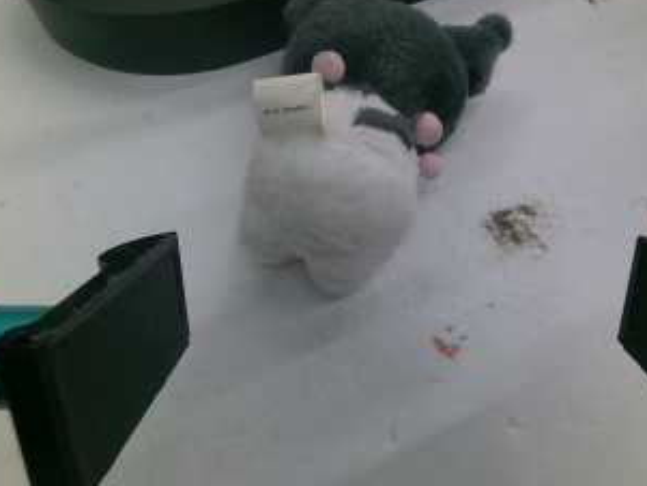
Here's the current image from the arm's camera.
> How much is the distance from the plush toy at pixel (329, 196) to the grey plush at pixel (418, 61)?
It's about 58 mm.
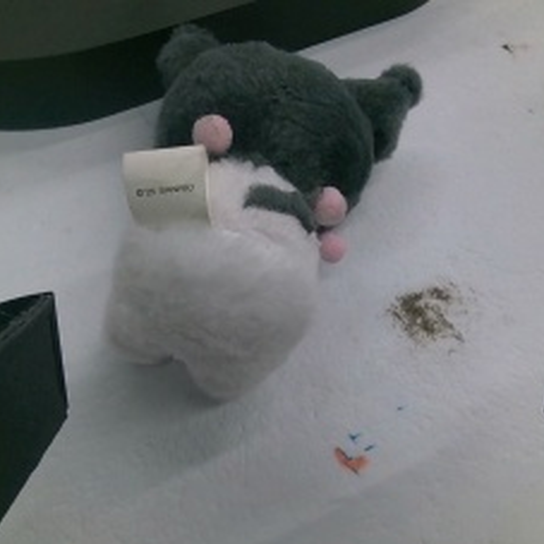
> How much is the distance from the grey plush at pixel (315, 123) to the white label at pixel (164, 173)?
It's about 49 mm.
